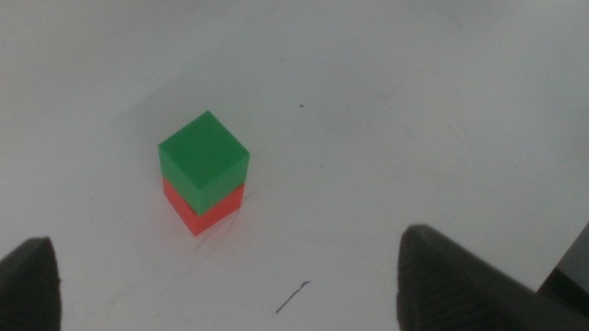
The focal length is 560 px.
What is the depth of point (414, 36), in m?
0.615
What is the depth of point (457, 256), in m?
0.100
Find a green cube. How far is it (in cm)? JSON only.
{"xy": [205, 158], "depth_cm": 41.3}
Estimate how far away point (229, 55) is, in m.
0.616
